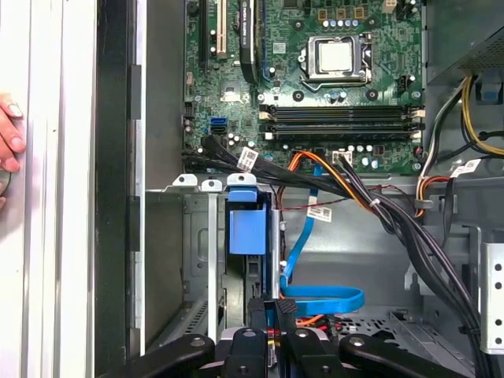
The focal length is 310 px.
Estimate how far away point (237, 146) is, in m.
0.330
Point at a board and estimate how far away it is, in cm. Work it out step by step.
Location: (217, 92)
Endpoints: (185, 84), (421, 87)
Span in pixels = sqrt((421 - 185)^2 + (87 - 84)^2) = 236 px
Real span ≈ 24.7 cm
Distance from the camera = focal length * real span / span in pixels = 310 * 24.7 / 236 = 32.4 cm
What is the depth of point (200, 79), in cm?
33.6
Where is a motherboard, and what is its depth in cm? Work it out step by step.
Location: (287, 76)
Endpoints: (185, 87), (422, 87)
Span in pixels = 422 - 185 = 237 px
Real span ≈ 24.8 cm
Distance from the camera = focal length * real span / span in pixels = 310 * 24.8 / 237 = 32.4 cm
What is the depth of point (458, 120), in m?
0.318
